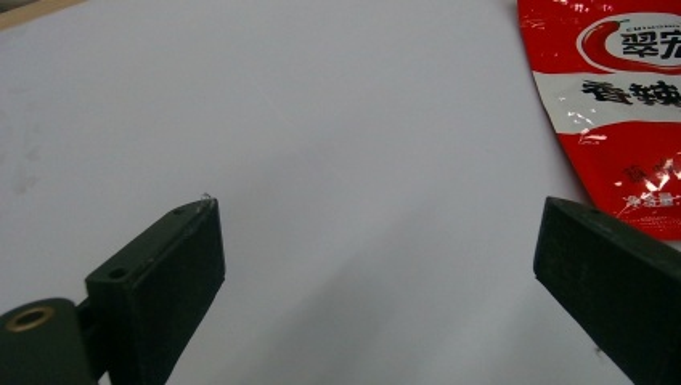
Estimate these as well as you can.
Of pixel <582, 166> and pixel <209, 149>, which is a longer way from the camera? Pixel <209, 149>
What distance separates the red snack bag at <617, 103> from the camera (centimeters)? 19.2 centimetres
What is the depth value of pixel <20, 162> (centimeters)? 19.8 centimetres
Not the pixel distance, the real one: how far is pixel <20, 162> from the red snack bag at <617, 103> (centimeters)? 33.9 centimetres
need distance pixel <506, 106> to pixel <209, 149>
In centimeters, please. 17.7 centimetres
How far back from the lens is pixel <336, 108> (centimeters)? 21.3 centimetres
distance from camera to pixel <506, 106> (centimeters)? 20.8 centimetres
